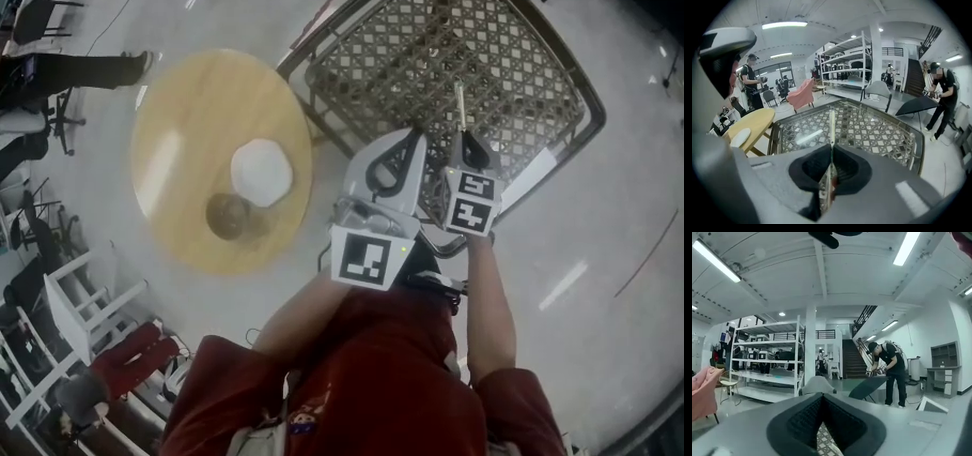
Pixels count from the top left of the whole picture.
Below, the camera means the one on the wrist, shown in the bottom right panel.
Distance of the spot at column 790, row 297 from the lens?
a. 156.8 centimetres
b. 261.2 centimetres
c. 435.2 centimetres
b.
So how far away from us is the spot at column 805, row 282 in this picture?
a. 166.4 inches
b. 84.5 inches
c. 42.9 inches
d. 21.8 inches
b.
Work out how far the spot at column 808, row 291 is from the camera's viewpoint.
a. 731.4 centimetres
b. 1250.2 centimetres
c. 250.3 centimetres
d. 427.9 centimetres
c.
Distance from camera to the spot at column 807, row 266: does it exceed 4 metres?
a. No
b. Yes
a.
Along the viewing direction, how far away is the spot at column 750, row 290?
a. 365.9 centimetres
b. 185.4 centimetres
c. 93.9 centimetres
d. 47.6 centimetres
b.
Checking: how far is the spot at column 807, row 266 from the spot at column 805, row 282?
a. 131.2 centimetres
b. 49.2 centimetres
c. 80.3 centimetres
b.
